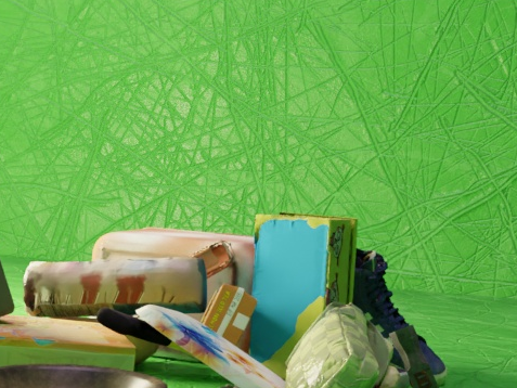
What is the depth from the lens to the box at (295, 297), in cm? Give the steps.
Edges: (291, 214), (282, 377)
Real span across the line of sight: about 21.6 cm
Span in pixels = sqrt((291 - 282)^2 + (377 - 214)^2) = 163 px
Focal length: about 990 px
Distance from the camera = focal length * real span / span in pixels = 990 * 21.6 / 163 = 131.2 cm
